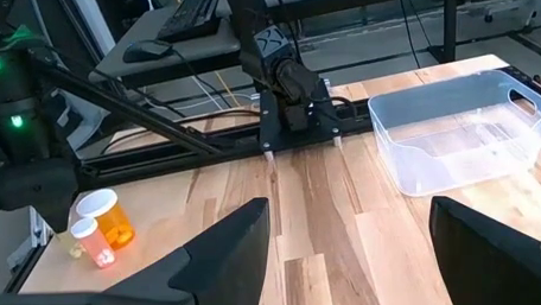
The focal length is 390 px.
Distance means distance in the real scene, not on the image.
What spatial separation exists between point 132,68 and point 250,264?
2.957 ft

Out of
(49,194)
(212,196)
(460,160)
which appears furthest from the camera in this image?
(212,196)

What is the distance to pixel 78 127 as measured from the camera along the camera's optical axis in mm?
1573

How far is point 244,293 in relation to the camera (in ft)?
0.27

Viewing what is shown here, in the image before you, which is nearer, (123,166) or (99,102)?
(99,102)

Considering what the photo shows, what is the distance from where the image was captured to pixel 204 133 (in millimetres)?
614

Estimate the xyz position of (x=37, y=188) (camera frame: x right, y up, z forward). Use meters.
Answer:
(-0.210, -0.032, 0.375)

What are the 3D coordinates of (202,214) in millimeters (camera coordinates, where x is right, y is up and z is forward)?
(-87, -81, 520)

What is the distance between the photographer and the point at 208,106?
2.65 meters

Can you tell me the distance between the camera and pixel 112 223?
1.601ft

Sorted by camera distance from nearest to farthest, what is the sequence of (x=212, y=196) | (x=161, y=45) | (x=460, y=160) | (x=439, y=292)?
(x=439, y=292) < (x=460, y=160) < (x=212, y=196) < (x=161, y=45)

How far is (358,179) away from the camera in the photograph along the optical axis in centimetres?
50.0

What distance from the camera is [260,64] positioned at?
1.757 feet

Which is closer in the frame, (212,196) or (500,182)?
(500,182)

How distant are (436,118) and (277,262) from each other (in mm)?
335

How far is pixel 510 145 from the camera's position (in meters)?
0.41

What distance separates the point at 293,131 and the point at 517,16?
323.1cm

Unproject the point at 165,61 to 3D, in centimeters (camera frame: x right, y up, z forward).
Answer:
(-23.8, 21.0, 91.2)

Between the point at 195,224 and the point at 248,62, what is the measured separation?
23.6cm

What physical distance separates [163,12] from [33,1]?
649 mm

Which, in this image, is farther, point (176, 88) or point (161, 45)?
point (176, 88)

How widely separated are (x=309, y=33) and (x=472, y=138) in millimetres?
3215

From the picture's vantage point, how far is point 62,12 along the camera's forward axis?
9.278ft
